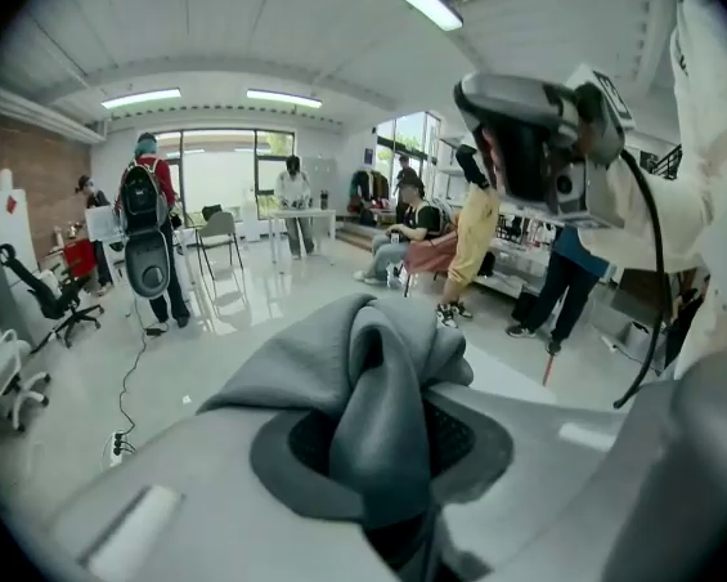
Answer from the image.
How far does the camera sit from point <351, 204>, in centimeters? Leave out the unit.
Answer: 516.6
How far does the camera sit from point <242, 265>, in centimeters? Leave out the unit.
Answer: 241.6
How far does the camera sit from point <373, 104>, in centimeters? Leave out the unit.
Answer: 262.1
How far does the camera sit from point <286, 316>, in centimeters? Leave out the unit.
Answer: 163.8
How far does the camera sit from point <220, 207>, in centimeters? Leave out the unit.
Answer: 334.6
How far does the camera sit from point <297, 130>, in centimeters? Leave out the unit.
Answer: 364.6
